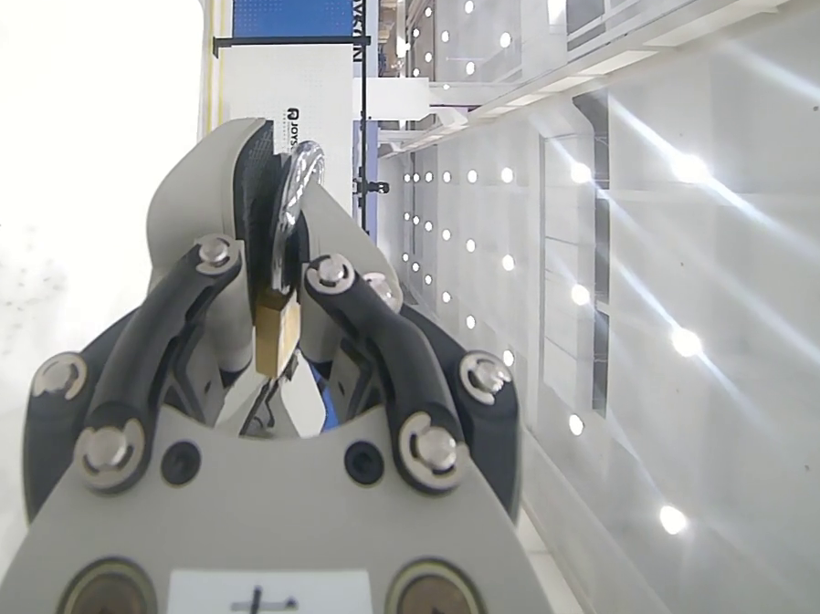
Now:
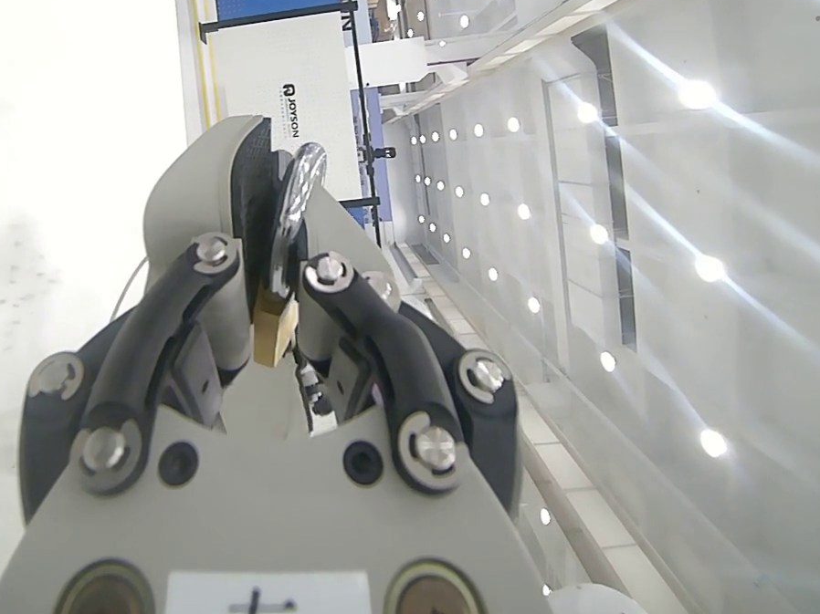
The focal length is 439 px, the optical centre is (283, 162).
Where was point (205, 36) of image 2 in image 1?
[217, 50]
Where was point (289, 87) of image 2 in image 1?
[293, 110]
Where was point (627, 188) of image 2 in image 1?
[613, 252]
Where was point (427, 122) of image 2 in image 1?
[422, 162]
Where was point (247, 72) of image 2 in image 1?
[253, 91]
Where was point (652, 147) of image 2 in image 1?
[641, 214]
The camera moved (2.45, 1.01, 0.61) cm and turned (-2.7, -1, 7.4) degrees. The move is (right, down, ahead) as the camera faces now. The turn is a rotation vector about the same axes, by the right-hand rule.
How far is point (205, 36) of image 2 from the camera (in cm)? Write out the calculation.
In image 1: (217, 50)
Lens distortion: small
Corrected for the turn = (217, 50) rotated by (2.7, 1, -7.4) degrees = (209, 37)
Shift in x = 209 - 205 = 4 px, too small to triangulate
Estimated depth ≈ 324.3 cm
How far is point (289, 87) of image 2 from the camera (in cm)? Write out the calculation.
In image 1: (293, 110)
Lens distortion: small
Corrected for the turn = (293, 110) rotated by (2.7, 1, -7.4) degrees = (293, 88)
Shift in x = 293 - 289 = 4 px, too small to triangulate
Estimated depth ≈ 320.5 cm
